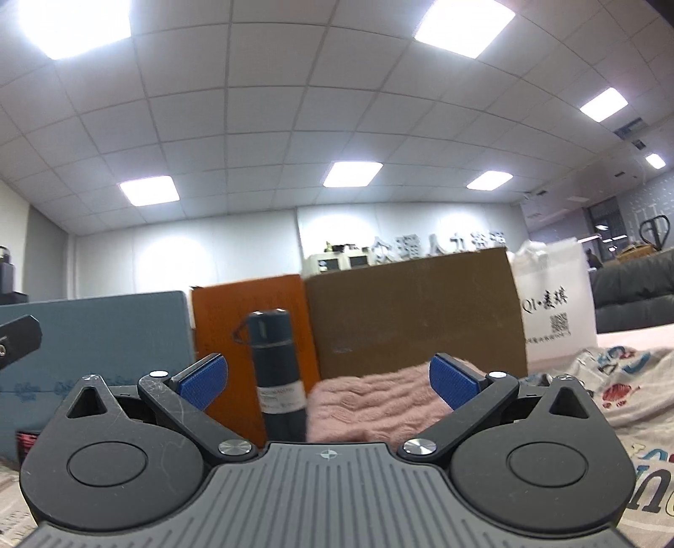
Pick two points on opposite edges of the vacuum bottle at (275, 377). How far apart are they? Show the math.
Actual size ≈ 6.2 cm
Edge pixels: (256, 380), (300, 374)
Size in the image = √((300 - 256)² + (380 - 374)²) = 44 px
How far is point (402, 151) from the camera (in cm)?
314.4
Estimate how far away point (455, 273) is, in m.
0.54
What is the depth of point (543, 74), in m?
1.80
